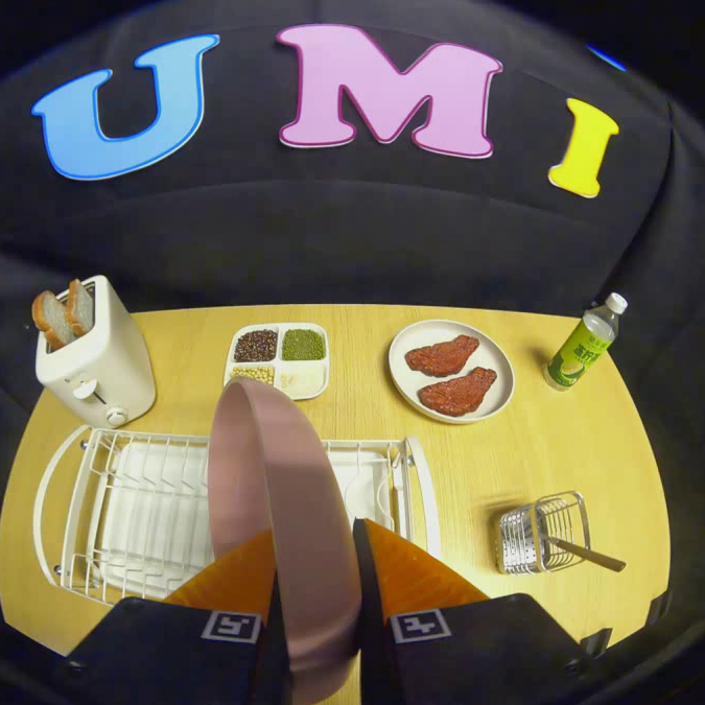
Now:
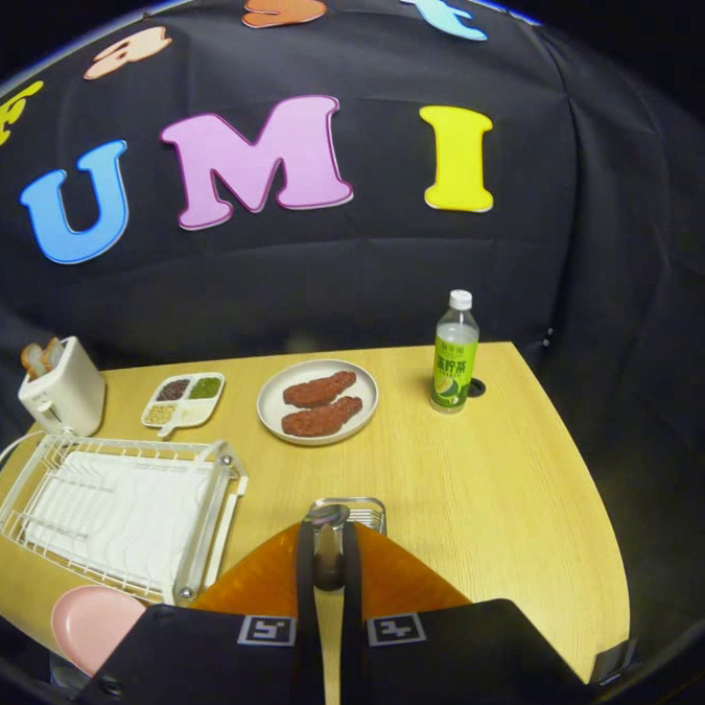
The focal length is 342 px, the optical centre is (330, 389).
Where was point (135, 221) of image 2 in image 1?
[210, 127]
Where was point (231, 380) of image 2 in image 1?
[331, 335]
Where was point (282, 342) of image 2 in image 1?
[376, 288]
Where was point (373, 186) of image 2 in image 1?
[511, 149]
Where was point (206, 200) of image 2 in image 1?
[325, 116]
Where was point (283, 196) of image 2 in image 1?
[420, 135]
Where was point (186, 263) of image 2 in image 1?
[275, 187]
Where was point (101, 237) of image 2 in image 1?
[154, 145]
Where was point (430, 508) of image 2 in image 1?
[567, 482]
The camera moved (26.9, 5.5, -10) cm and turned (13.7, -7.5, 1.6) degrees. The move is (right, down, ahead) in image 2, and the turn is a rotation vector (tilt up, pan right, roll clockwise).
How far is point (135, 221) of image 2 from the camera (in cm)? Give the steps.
In image 1: (210, 127)
Lens distortion: too large to triangulate
Depth by eye ≈ 53.7 cm
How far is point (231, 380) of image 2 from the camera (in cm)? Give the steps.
In image 1: (331, 335)
Lens distortion: too large to triangulate
Depth by eye ≈ 67.0 cm
